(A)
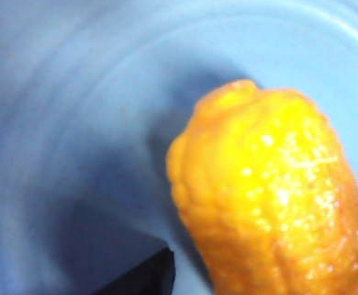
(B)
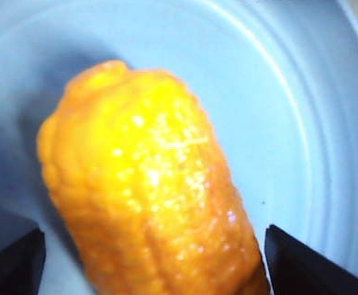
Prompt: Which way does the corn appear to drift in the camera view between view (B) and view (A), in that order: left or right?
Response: right

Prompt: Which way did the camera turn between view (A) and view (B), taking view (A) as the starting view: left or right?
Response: right

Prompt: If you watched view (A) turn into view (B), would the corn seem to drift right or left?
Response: left

